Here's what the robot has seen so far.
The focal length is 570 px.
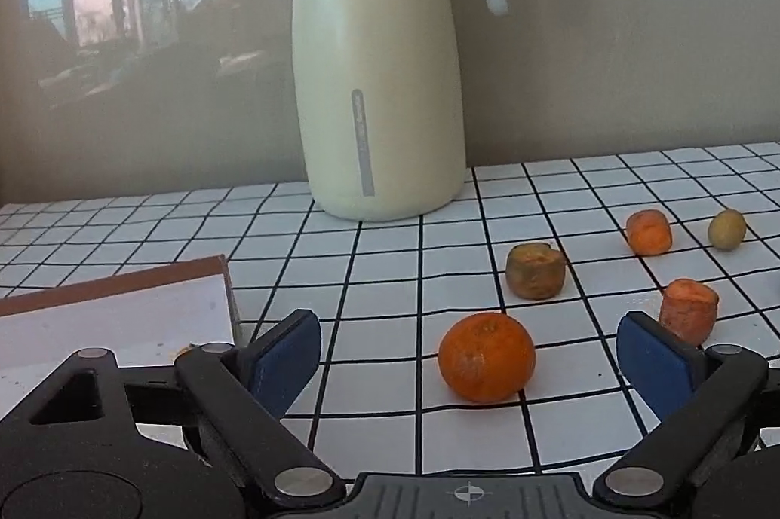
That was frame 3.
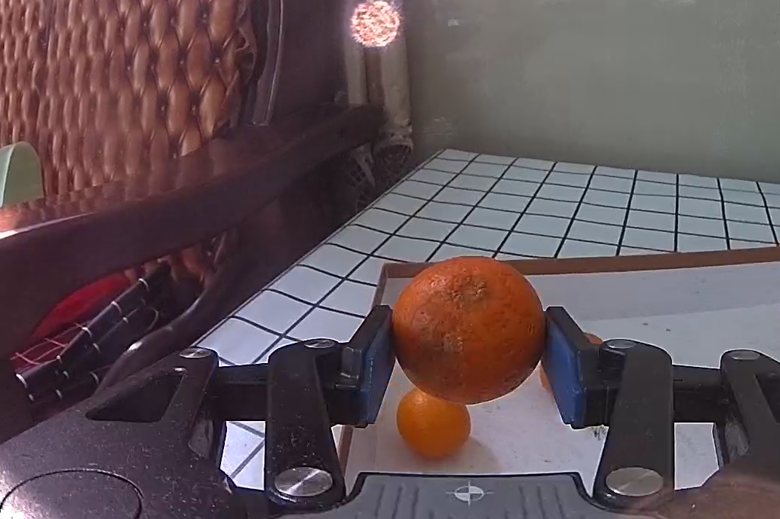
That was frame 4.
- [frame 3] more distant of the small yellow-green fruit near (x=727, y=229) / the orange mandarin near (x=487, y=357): The small yellow-green fruit.
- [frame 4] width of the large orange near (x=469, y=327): 3.6cm.
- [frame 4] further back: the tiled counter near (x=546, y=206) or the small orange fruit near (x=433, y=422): The tiled counter.
